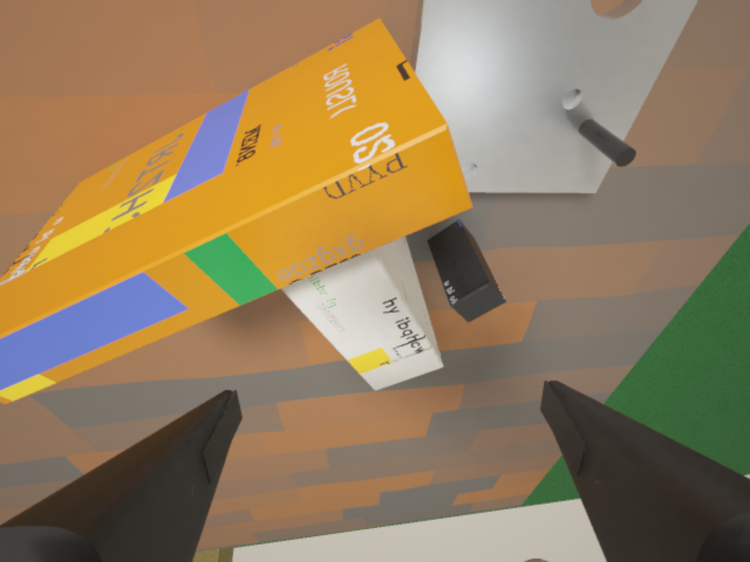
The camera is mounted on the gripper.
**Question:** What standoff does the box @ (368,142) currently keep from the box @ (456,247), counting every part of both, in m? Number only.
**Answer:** 0.093

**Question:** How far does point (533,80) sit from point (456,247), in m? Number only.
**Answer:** 0.091

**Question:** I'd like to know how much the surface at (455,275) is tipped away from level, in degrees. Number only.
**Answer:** 90

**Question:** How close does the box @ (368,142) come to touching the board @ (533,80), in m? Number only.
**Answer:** 0.004

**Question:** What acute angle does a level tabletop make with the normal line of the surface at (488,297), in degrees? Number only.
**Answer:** 90

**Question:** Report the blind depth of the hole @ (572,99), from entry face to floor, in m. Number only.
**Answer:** 0.005

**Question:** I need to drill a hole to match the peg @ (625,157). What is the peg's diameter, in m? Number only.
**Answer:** 0.009

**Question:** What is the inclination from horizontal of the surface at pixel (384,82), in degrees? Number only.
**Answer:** 90

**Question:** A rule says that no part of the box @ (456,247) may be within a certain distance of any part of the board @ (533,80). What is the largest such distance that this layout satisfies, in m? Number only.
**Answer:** 0.024

